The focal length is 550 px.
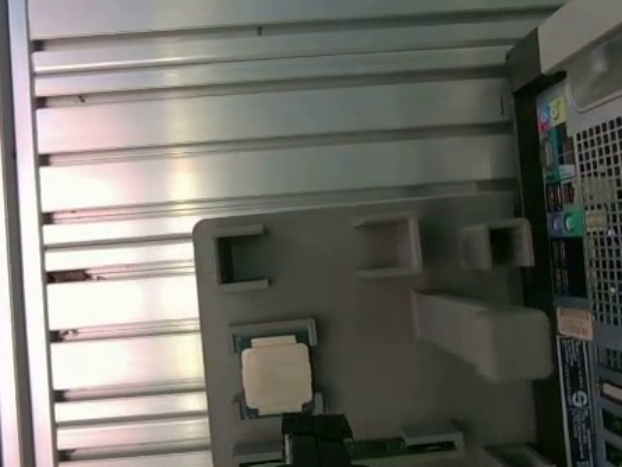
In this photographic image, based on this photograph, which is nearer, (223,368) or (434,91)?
(223,368)

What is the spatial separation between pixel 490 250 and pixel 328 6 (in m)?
0.197

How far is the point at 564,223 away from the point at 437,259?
8.1 cm

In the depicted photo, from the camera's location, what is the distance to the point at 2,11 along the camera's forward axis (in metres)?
0.362

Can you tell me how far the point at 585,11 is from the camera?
0.284 meters

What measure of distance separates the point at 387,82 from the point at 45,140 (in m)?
0.237

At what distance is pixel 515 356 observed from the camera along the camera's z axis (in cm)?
23.5

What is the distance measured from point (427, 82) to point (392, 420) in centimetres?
23.0

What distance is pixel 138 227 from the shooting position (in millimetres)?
367

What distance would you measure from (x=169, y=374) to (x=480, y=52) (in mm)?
307

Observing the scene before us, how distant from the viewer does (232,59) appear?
374mm

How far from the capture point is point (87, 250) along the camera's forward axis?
14.33 inches

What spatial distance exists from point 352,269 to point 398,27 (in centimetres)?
17.1

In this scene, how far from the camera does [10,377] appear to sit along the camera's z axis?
13.98 inches

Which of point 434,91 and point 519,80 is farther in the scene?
point 434,91

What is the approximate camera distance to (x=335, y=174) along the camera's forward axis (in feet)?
1.239

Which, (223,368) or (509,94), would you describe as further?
(509,94)

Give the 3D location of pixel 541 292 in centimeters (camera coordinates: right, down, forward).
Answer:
(15.2, 3.8, 37.1)

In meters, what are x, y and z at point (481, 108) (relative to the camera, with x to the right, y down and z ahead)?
(0.118, -0.087, 0.387)

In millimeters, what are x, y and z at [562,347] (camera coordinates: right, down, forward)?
(164, 75, 368)

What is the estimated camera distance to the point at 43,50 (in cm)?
36.6
